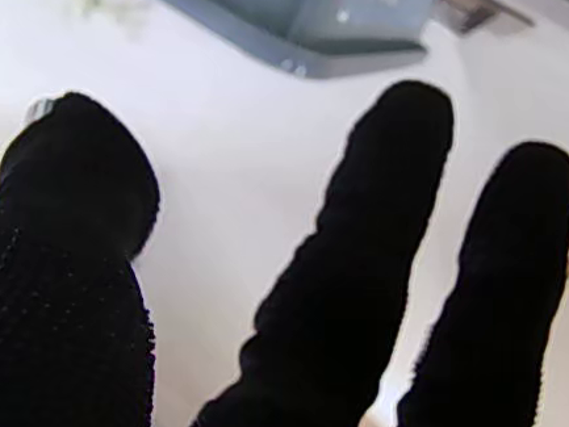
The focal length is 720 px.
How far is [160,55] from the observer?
0.87m

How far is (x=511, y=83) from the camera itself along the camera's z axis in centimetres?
62.5

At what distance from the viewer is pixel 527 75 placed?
617mm

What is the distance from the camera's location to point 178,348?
85.1 cm

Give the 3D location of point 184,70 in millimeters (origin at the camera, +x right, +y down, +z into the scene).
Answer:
(-112, -168, 849)

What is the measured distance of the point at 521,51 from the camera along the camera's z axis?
2.029ft

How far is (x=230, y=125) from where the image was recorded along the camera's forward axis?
81.6cm

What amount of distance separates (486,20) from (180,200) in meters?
0.40

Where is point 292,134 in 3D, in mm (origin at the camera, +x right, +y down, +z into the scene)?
(11, -86, 777)

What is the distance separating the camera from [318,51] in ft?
0.95

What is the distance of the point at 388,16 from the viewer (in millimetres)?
374

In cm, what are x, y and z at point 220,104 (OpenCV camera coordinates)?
(-6.9, -12.4, 82.3)

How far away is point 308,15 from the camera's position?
0.919ft
